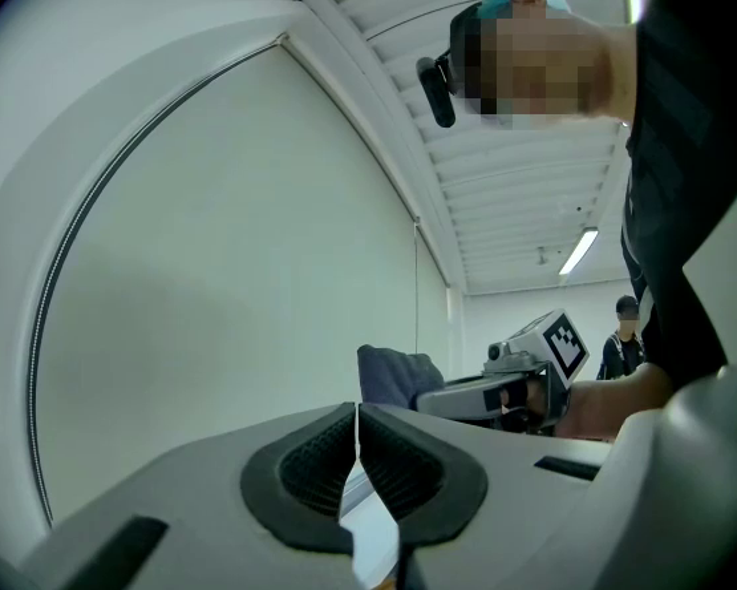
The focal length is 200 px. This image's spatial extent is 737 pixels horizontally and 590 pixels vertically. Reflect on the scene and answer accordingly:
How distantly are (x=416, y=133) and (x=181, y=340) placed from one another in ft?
6.69

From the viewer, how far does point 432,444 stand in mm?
62

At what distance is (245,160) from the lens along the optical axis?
0.47m

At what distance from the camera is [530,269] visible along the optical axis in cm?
296.8

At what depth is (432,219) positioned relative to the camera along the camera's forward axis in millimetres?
2183

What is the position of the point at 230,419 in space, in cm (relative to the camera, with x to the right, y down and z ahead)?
(-30.1, 27.2, 33.6)

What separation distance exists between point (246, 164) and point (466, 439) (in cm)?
71.8

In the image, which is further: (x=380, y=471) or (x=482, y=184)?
(x=482, y=184)

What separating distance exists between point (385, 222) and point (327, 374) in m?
1.06

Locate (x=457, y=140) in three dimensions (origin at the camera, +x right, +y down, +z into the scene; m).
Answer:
(0.812, -1.392, 1.503)

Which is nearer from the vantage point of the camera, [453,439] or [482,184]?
[453,439]

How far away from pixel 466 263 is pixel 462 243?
0.54 meters

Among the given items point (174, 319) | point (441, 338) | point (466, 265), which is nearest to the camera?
point (174, 319)

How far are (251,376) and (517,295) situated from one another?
4.44 meters

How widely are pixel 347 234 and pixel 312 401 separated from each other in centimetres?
69.1

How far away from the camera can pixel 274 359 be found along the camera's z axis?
471mm

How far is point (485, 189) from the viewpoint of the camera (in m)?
1.90

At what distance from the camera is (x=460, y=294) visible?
3429 millimetres

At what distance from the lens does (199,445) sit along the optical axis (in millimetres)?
49

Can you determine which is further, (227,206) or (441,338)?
(441,338)

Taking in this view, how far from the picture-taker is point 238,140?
0.45 metres

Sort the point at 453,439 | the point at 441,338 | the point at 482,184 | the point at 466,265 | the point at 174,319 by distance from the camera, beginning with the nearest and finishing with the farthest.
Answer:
the point at 453,439 → the point at 174,319 → the point at 482,184 → the point at 441,338 → the point at 466,265

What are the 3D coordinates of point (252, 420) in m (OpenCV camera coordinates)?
(-0.271, 0.297, 0.380)
